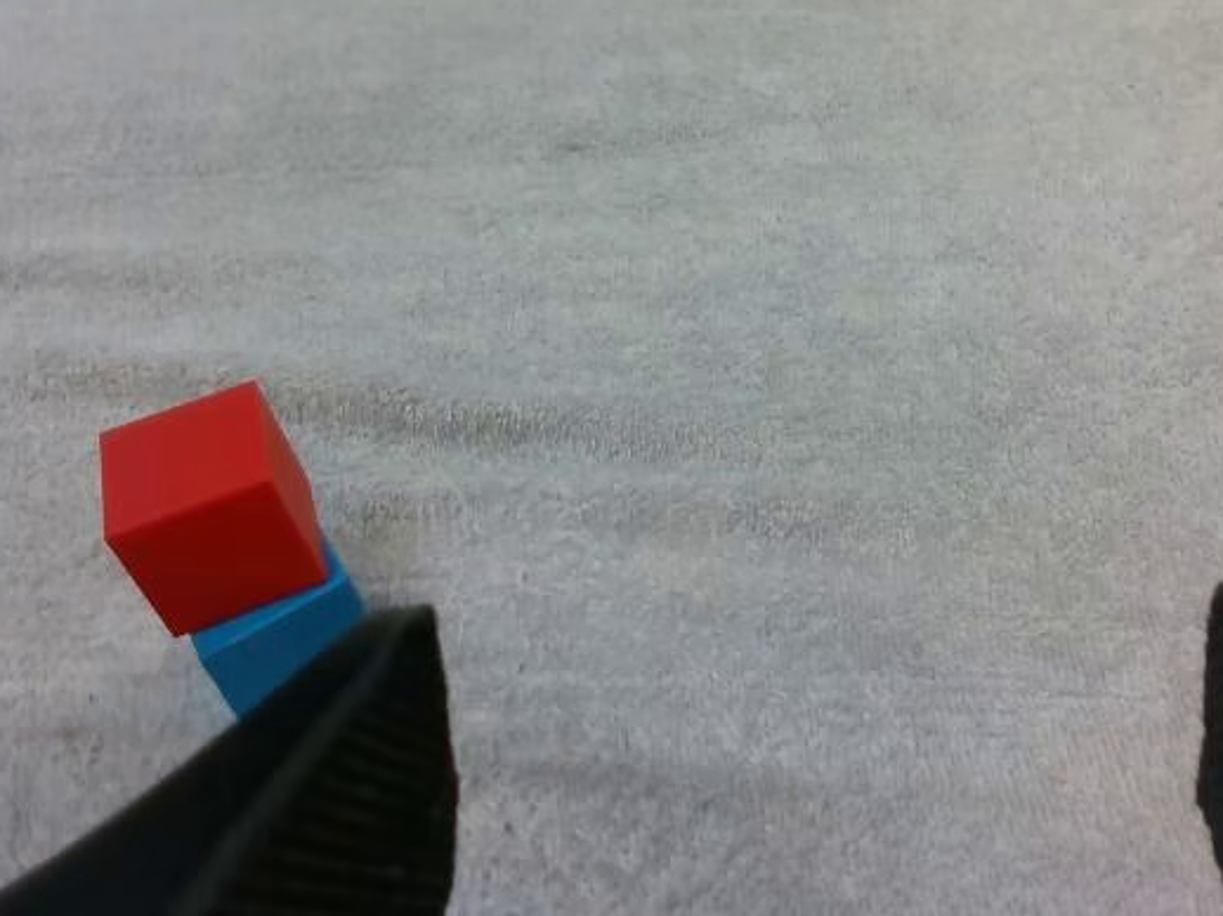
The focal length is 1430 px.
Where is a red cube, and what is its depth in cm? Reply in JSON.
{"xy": [211, 520], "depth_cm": 34.5}
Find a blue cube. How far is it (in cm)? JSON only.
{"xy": [258, 650], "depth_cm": 36.7}
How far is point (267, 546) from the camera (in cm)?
35.6
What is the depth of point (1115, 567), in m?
0.386
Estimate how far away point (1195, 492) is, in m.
0.400
